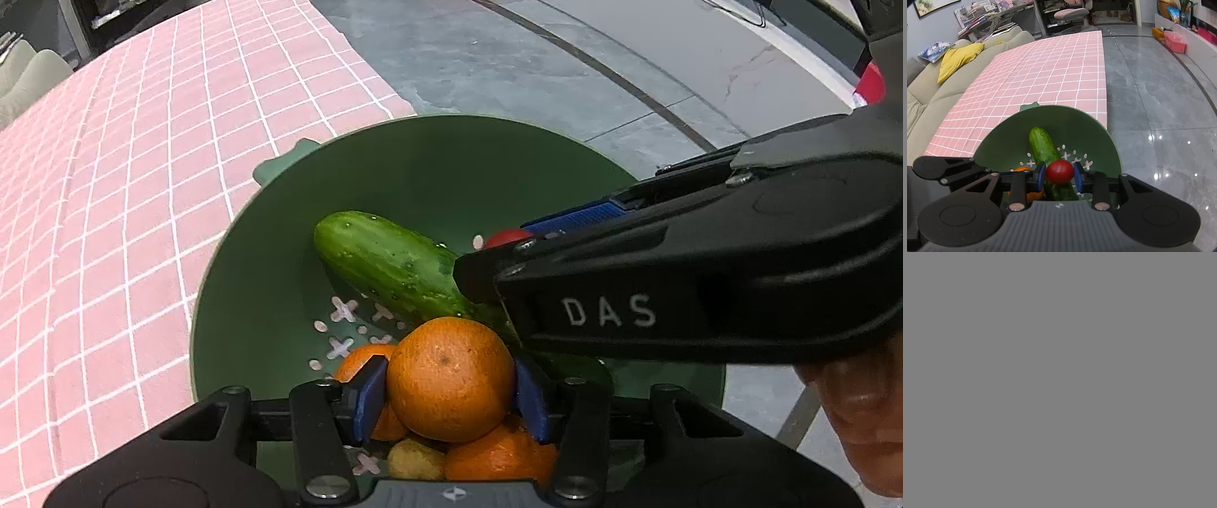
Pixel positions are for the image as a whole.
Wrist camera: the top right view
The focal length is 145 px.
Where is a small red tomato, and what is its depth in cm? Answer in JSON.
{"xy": [1059, 172], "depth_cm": 12.9}
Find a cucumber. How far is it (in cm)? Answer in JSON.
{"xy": [1041, 145], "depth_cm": 19.0}
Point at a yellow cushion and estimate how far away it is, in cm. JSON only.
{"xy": [957, 58], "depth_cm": 91.8}
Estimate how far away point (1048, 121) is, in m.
0.21
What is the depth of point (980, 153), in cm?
19.1
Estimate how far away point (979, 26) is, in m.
1.33
